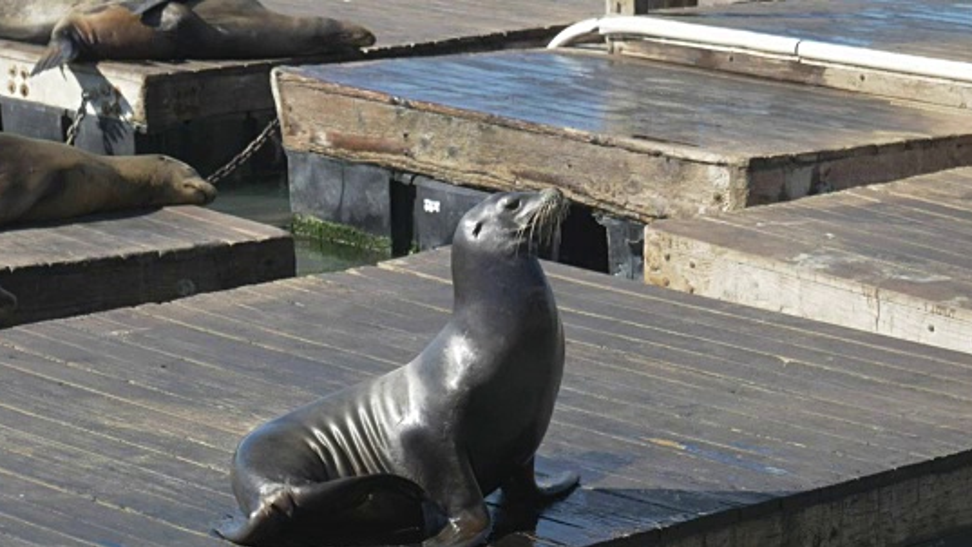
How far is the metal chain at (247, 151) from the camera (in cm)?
1875.1
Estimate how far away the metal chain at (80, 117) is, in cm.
1939.7
